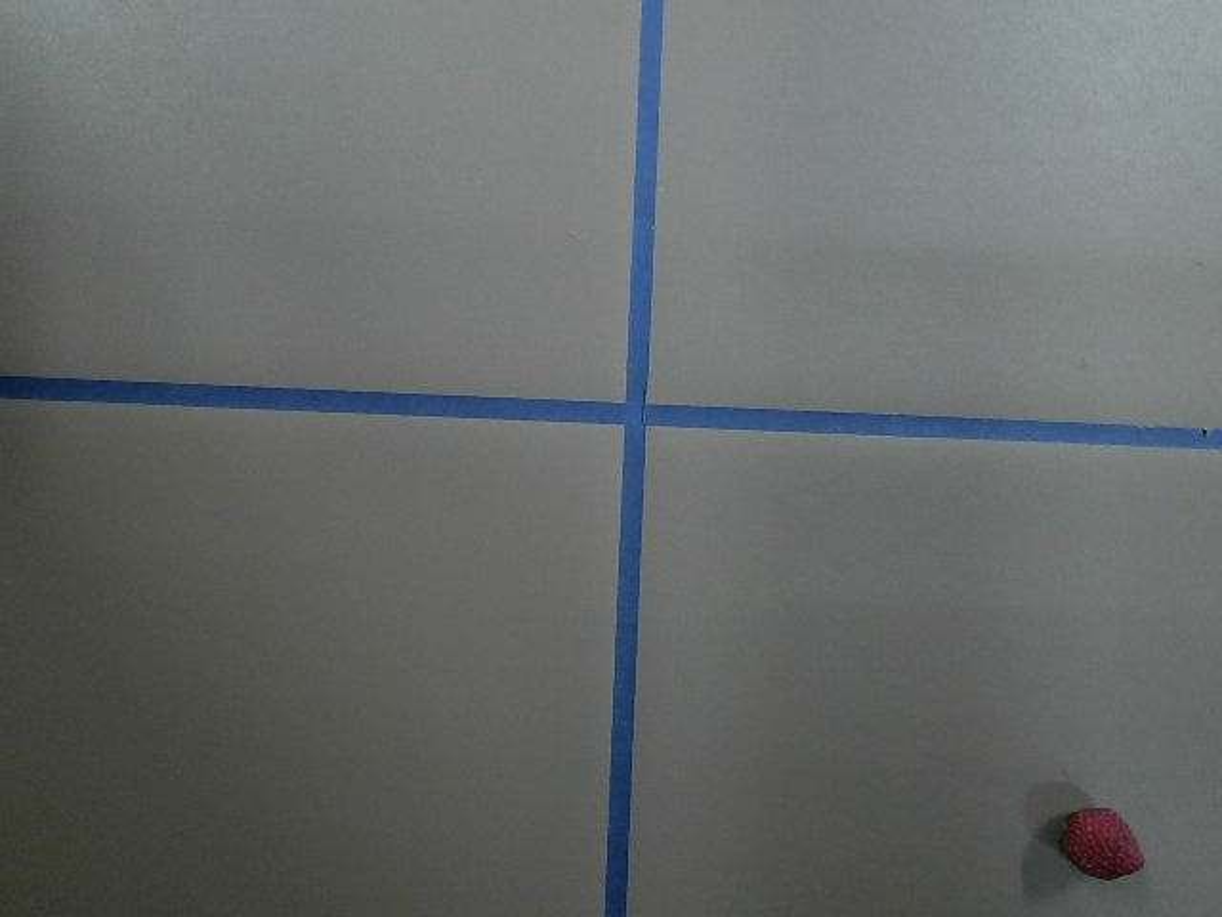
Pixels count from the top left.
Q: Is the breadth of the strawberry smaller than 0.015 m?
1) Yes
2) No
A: 2
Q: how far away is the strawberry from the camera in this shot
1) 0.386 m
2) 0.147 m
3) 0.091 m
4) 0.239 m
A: 1
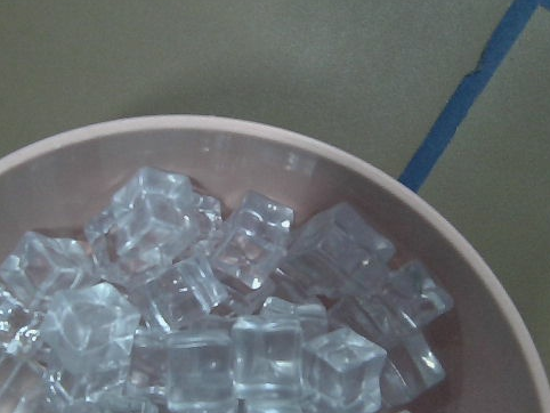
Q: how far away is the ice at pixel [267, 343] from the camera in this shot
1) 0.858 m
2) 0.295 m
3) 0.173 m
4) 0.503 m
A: 3
